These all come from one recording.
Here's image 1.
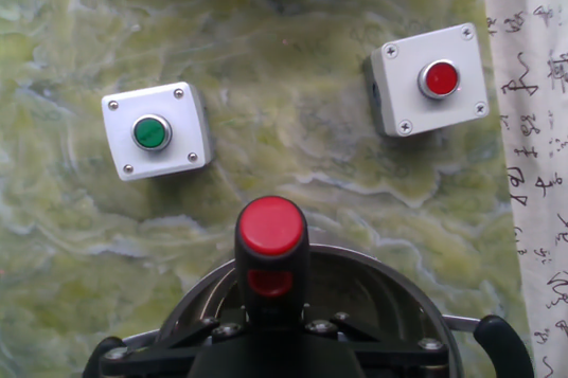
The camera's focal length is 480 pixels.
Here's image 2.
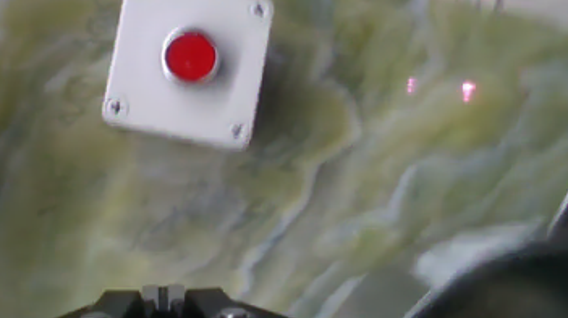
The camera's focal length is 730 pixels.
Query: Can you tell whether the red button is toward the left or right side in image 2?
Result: left
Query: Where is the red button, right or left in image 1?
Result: right
